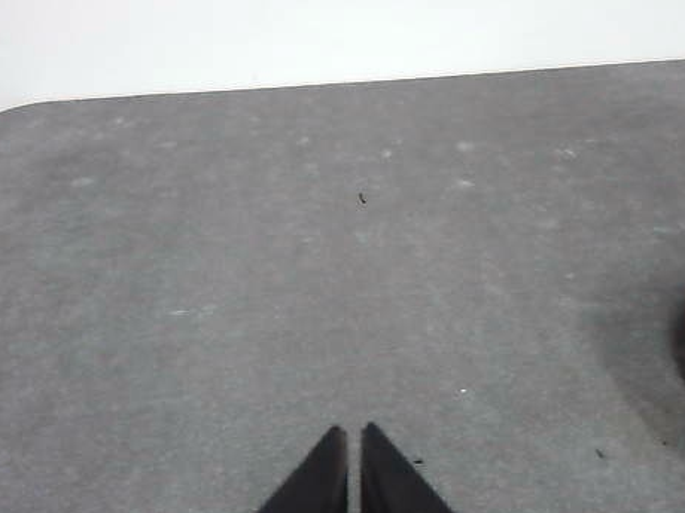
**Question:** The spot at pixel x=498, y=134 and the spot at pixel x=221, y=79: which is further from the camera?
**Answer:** spot at pixel x=221, y=79

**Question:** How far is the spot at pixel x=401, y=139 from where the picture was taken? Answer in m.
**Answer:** 0.568

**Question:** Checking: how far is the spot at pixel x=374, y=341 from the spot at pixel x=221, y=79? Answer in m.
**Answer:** 0.438

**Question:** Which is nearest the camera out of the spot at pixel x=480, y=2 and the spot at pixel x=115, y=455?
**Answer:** spot at pixel x=115, y=455

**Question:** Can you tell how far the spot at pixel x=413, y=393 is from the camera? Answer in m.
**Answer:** 0.302

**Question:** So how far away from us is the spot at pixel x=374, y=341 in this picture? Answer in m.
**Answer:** 0.335

